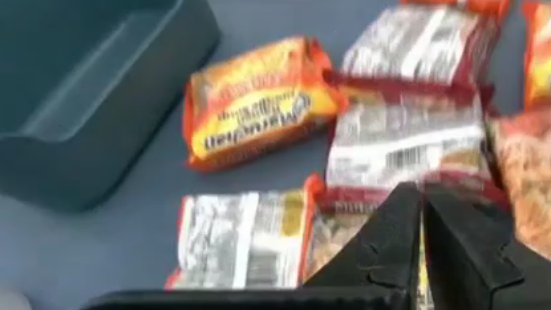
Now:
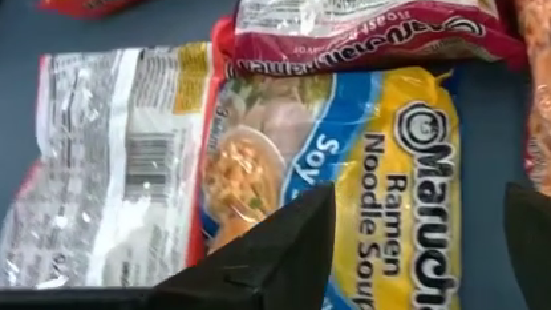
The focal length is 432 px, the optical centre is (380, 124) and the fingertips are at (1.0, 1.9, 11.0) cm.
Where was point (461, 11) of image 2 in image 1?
[469, 175]
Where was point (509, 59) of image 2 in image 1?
[498, 202]
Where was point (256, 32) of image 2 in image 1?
[341, 184]
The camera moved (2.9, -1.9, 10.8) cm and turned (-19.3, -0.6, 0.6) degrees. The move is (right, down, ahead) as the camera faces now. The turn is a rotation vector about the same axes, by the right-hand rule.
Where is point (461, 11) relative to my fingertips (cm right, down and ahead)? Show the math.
Match in image 1: (469, 175)
Lens distortion: small, but the shift is too small to rely on once the turn is undone
Depth by eye ≈ 15.6 cm
Right of the camera = (x - centre x) × depth / focal length = (461 - 380) × 15.6 / 432 = 2.9 cm
Down from the camera = (y - centre y) × depth / focal length = (11 - 124) × 15.6 / 432 = -4.1 cm
From the fingertips = (right, down, depth) - fingertips = (2.9, -4.1, 15.6) - (1.0, 1.9, 11.0) = (1.9, -6.0, 4.6) cm
If I closed now, would that point be between the fingertips? no
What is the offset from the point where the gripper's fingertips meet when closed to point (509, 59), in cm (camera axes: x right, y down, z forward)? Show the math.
Match in image 1: (498, 202)
Lens distortion: small
Without the rotation = (498, 202) rotated by (19.3, 0.6, -0.6) degrees = (503, 54)
Parallax in x = 503 - 509 = -6 px, too small to triangulate
Depth by eye ≈ 16.6 cm
Right of the camera = (x - centre x) × depth / focal length = (509 - 380) × 16.6 / 432 = 5.0 cm
Down from the camera = (y - centre y) × depth / focal length = (59 - 124) × 16.6 / 432 = -2.5 cm
From the fingertips = (right, down, depth) - fingertips = (5.0, -2.5, 16.6) - (1.0, 1.9, 11.0) = (4.0, -4.4, 5.6) cm
If I closed now, would that point be between the fingertips? no
